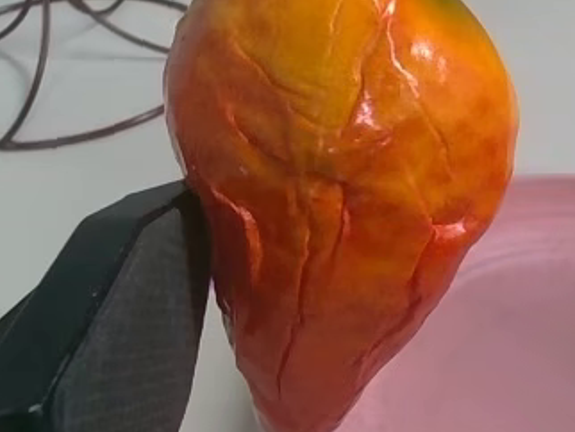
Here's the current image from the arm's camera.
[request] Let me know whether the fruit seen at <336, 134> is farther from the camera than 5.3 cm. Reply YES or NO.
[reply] YES
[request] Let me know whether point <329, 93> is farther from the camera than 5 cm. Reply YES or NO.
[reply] YES
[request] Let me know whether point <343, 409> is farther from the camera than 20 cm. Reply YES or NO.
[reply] NO
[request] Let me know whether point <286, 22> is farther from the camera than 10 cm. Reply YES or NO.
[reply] NO
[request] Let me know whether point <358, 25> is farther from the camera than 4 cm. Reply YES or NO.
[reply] YES
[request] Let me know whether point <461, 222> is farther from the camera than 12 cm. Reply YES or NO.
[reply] NO
